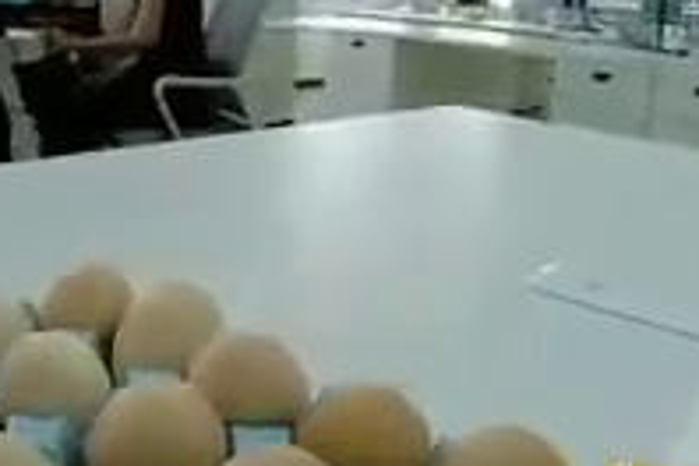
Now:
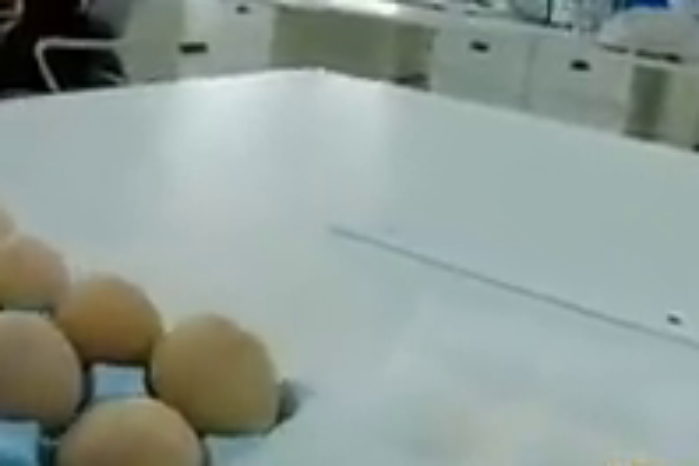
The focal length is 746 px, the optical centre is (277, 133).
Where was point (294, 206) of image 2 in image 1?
[482, 261]
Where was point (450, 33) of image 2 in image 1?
[568, 63]
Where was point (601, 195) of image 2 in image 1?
out of view
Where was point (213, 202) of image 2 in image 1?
[394, 259]
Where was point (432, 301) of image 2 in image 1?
[654, 368]
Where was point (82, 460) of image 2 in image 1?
out of view
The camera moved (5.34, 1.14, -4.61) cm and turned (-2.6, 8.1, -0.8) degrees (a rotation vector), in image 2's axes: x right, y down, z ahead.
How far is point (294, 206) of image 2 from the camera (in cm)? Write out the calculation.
Match in image 1: (482, 261)
Lens distortion: too large to triangulate
Depth by eye ≈ 54.2 cm
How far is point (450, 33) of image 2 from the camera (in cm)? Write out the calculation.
Match in image 1: (568, 63)
Lens distortion: too large to triangulate
Depth by eye ≈ 292.5 cm
